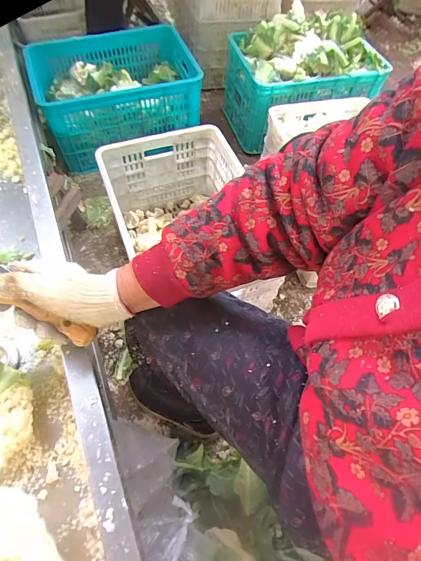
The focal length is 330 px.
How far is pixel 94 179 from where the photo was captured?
1.169 m

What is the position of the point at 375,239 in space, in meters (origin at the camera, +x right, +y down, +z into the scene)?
(0.112, -0.028, 0.223)

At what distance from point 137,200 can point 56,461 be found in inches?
32.03

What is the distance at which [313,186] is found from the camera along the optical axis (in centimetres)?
28.0

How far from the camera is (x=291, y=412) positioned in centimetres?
35.6

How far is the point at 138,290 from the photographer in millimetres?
357

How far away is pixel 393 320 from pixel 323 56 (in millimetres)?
1245

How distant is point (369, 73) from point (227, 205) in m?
1.221

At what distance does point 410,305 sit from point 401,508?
0.108 meters

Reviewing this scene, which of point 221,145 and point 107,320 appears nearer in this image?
point 107,320

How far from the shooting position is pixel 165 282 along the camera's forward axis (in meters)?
0.356

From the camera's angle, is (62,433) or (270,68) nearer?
(62,433)

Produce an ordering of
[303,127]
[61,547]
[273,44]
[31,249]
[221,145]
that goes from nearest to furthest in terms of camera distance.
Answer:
1. [61,547]
2. [31,249]
3. [221,145]
4. [303,127]
5. [273,44]

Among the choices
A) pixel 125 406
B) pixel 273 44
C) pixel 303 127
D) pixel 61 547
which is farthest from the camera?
pixel 273 44

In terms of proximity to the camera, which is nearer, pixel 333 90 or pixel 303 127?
pixel 303 127

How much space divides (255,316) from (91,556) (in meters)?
0.334

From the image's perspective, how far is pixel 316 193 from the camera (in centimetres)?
27.9

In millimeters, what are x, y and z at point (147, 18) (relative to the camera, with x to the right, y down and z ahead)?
(-327, -1360, 1711)

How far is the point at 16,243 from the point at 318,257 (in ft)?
1.687

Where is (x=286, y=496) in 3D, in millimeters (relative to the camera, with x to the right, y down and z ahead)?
(78, 222, 338)

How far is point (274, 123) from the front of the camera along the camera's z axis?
1026mm

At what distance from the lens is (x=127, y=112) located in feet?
3.465

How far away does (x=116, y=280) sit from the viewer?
1.188 ft
